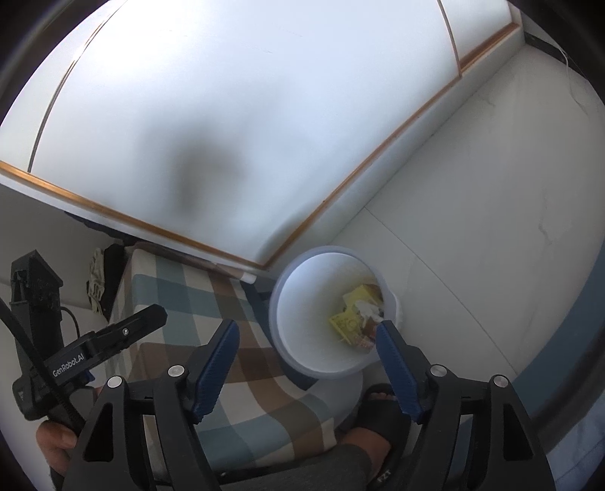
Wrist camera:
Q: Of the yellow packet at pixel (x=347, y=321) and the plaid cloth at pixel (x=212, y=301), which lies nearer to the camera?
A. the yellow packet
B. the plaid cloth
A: B
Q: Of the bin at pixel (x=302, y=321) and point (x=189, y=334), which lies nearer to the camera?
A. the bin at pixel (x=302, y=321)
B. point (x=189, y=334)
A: B
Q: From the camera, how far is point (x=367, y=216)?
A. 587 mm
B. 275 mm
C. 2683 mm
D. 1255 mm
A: A
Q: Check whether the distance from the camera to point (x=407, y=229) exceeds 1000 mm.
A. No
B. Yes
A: A
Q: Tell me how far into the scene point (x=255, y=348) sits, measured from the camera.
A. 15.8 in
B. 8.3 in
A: A
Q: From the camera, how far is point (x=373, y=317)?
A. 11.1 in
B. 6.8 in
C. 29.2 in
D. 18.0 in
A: D
